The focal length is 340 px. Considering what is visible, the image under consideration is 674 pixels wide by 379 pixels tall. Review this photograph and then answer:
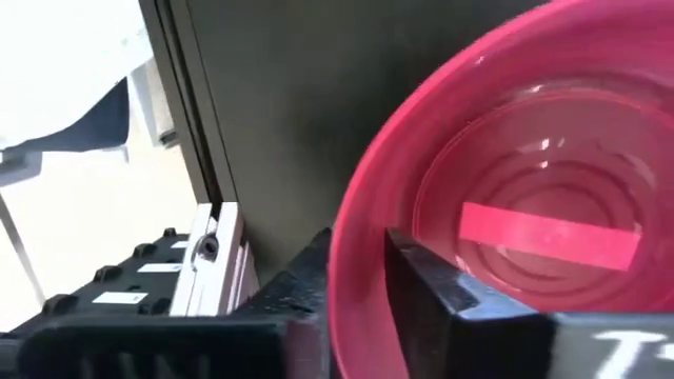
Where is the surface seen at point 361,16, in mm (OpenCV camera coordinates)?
(8, -51, 100)

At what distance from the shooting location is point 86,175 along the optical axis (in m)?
1.13

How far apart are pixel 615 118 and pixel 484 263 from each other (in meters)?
0.06

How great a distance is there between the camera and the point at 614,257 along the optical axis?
4.51 inches

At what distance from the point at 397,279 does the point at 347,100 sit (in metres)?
0.06

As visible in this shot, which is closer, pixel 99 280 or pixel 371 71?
pixel 371 71

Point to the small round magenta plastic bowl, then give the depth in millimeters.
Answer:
[528,211], 118 millimeters

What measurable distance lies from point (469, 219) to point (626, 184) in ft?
0.16

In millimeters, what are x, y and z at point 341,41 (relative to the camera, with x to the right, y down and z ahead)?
(2, -45, 104)

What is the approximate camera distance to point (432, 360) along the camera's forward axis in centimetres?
7.0

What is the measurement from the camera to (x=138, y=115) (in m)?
1.00

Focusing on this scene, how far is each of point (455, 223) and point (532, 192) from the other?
2.8 centimetres

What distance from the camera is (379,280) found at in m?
0.11

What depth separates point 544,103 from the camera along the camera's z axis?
10.6cm

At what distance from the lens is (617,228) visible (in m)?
0.11

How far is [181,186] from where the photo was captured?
40.82 inches

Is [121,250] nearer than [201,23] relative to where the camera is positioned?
No
